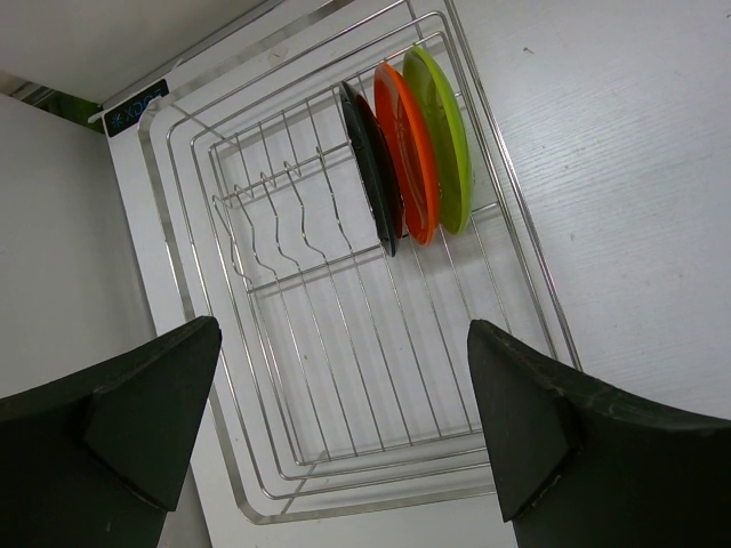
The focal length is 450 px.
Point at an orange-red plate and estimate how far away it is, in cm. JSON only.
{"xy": [406, 154], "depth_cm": 33.8}
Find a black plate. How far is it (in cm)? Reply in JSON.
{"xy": [371, 171], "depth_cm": 31.7}
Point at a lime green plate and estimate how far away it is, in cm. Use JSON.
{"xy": [446, 137], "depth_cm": 30.0}
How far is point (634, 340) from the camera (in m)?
0.38
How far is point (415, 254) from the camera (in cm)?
43.6
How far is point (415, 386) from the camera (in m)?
0.45
